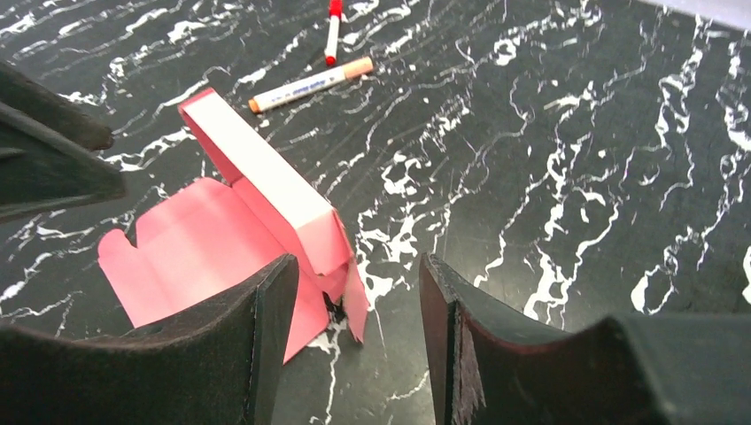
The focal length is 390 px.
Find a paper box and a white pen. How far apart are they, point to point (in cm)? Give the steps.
Paper box: at (222, 227), depth ≈ 28.1 cm
White pen: at (319, 81), depth ≈ 35.4 cm
Difference in the image plane ≈ 14.6 cm
Depth difference = 35.4 - 28.1 = 7.3 cm
Total distance = √(difference in the image plane² + depth difference²) = √(14.6² + 7.3²) = 16.3 cm
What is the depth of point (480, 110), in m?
0.344
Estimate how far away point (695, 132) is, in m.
0.325
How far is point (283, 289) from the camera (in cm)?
12.2
